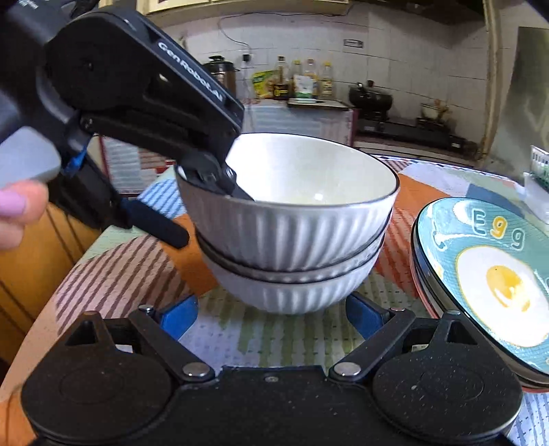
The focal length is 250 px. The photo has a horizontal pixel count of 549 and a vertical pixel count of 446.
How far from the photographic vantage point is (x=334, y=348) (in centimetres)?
15.1

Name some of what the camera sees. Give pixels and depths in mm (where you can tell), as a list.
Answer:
- black pot (371, 94): 1142 mm
- patchwork tablecloth (130, 274): 209 mm
- teal fried-egg plate (498, 274)

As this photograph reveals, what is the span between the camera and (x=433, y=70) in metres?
1.15

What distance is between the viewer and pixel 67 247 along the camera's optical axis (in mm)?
323

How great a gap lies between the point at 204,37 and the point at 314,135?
3.209 ft

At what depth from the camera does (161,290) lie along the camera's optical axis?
195 mm

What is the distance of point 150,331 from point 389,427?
0.237 feet

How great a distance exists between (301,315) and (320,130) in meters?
1.10

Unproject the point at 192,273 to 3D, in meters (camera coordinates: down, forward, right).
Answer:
(0.030, 0.211, -0.067)

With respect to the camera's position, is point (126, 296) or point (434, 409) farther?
point (126, 296)

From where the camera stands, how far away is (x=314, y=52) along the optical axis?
1215 millimetres

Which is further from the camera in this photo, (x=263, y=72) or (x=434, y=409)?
(x=263, y=72)

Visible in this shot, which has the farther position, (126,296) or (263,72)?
(263,72)

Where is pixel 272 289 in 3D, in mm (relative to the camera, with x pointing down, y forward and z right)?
(25, 126, 1)

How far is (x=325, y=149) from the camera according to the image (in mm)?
184

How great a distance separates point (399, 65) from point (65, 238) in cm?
179.1

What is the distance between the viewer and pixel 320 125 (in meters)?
1.09

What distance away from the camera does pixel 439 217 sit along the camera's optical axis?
19.9cm
